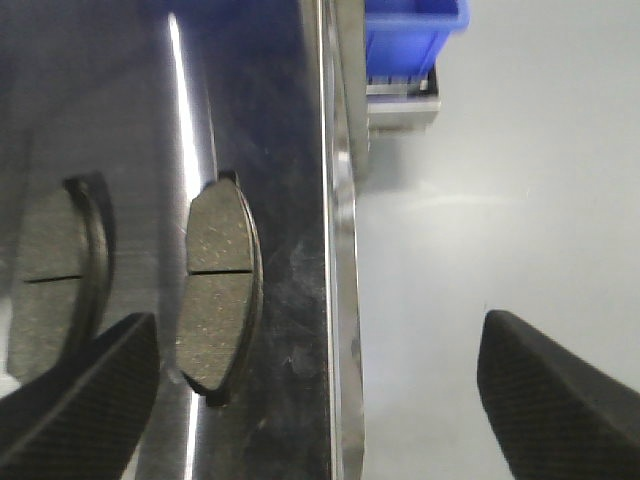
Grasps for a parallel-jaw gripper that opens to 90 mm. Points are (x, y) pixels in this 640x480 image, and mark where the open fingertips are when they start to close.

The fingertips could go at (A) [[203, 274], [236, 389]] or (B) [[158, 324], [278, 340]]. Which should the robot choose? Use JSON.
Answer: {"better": "B", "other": "finger_hits_object"}

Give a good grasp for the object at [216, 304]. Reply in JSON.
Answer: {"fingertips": [[168, 279], [282, 282]]}

